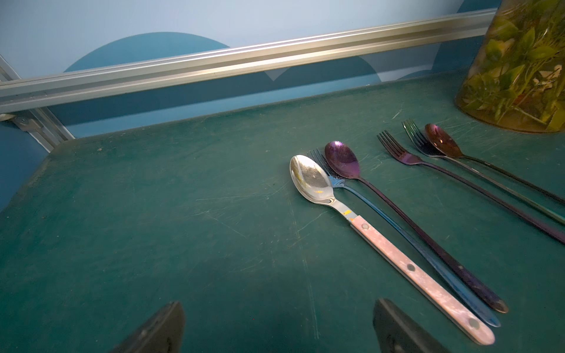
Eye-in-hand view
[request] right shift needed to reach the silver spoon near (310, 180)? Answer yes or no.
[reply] Yes.
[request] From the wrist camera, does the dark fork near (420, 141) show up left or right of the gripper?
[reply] Right.
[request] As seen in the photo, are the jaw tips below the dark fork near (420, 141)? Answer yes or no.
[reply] Yes.
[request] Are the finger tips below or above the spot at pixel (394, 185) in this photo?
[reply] Below.
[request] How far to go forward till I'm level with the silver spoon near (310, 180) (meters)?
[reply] Around 0.128 meters.
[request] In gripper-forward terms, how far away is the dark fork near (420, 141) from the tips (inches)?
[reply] Around 8.0 inches.
